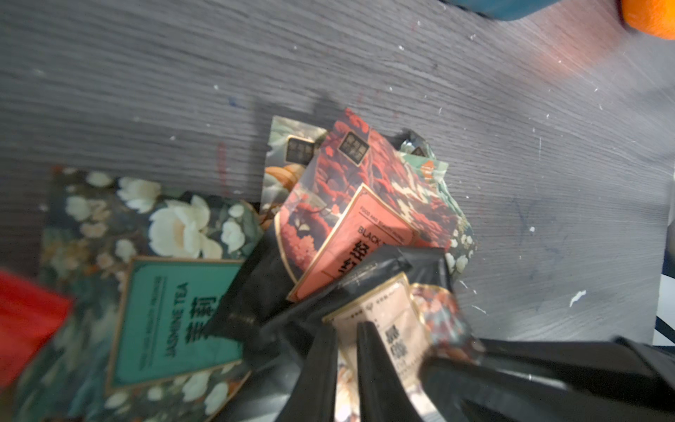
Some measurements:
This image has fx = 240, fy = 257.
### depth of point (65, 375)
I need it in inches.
Looks like 2.4 inches.

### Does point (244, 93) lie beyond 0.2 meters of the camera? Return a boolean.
false

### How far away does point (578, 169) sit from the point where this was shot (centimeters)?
Its depth is about 20.3 centimeters.

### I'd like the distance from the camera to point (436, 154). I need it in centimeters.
Maybe 12.6 centimeters.

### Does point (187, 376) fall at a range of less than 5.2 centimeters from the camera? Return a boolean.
false

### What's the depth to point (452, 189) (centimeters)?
13.4 centimeters, roughly.

